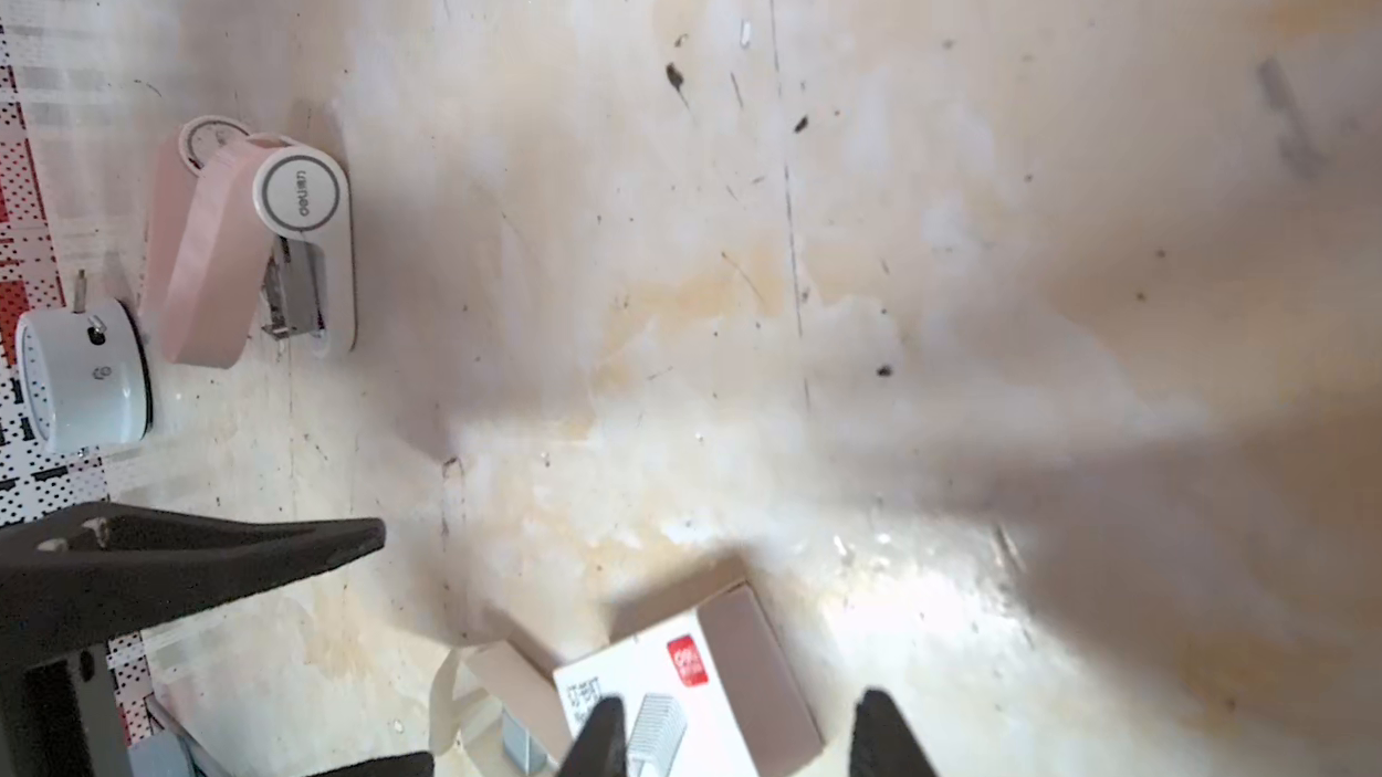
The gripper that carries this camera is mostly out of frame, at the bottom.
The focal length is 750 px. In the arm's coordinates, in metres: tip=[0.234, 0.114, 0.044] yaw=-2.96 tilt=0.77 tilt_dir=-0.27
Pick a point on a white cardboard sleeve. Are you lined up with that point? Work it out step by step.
White cardboard sleeve: pixel (721, 722)
Going straight down, the gripper lands at: (876, 617)
Gap right in the image ≈ -0.022 m
Gap up in the image ≈ -0.020 m
Image right, in the arm's axes = (cos(yaw), sin(yaw)) = (cos(-2.96), sin(-2.96)) = (-0.984, -0.181)
Image up, in the arm's axes = (-sin(yaw), cos(yaw)) = (0.181, -0.984)
Move = gap right · image right + gap up · image up = -0.022 · (-0.984, -0.181) + (-0.020) · (0.181, -0.984) = (0.018, 0.024) m
New position = tip + move = (0.234, 0.114) + (0.018, 0.024) = (0.252, 0.138) m
Distance to move = √(0.018² + 0.024²) = 0.030 m
Lined up (within 0.02 m)? 0.030 ≥ 0.02, so no
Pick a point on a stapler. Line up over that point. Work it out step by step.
Stapler: pixel (249, 202)
Going straight down, the gripper lands at: (876, 617)
Gap right in the image ≈ -0.187 m
Gap up in the image ≈ 0.064 m
Image right, in the arm's axes = (cos(yaw), sin(yaw)) = (cos(-2.96), sin(-2.96)) = (-0.984, -0.181)
Image up, in the arm's axes = (-sin(yaw), cos(yaw)) = (0.181, -0.984)
Move = gap right · image right + gap up · image up = -0.187 · (-0.984, -0.181) + 0.064 · (0.181, -0.984) = (0.196, -0.029) m
New position = tip + move = (0.234, 0.114) + (0.196, -0.029) = (0.430, 0.085) m
Distance to move = √(0.196² + (-0.029)²) = 0.198 m
Already lined up (within 0.02 m)? 0.198 ≥ 0.02, so no
